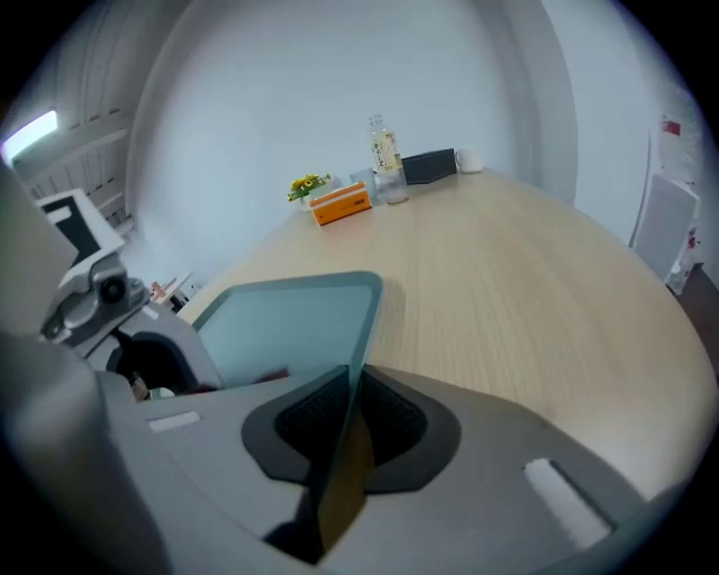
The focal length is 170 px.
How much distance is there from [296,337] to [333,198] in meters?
0.380

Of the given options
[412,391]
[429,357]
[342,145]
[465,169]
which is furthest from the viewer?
[342,145]

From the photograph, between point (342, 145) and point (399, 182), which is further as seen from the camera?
point (342, 145)

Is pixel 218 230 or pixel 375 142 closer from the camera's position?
pixel 375 142

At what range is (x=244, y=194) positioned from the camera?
0.933m

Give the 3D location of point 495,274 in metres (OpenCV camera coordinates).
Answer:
(0.131, -0.010, 0.136)

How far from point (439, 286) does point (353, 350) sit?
98 millimetres

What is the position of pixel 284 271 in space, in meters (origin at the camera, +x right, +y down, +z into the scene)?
(-0.137, -0.025, 0.297)

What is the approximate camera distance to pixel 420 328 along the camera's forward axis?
12.6 cm

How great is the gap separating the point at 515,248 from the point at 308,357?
0.245m

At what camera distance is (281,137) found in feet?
2.202

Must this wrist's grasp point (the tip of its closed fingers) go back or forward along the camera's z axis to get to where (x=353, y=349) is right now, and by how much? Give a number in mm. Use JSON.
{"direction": "forward", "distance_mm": 26}

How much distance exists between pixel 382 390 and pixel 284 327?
0.123 metres

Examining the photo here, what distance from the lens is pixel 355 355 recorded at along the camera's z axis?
12.9 cm

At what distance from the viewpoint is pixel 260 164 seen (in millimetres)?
785

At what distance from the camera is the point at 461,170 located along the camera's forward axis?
0.508 metres

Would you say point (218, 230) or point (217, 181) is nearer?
point (217, 181)

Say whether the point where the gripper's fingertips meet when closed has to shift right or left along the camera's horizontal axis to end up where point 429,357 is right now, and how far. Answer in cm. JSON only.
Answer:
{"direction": "right", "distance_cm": 5.5}

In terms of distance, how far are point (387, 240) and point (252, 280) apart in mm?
271

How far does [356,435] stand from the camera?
95mm

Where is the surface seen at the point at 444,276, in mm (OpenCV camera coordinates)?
(85, -8, 159)

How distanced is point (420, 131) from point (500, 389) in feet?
2.864

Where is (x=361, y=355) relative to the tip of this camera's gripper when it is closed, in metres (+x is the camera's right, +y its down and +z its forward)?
(0.009, 0.003, 0.022)

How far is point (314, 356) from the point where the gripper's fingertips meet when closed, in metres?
0.045

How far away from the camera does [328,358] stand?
13.3cm

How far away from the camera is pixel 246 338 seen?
0.543 feet

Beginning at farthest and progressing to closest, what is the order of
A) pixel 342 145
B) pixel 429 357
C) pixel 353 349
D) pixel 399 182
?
pixel 342 145 → pixel 399 182 → pixel 353 349 → pixel 429 357
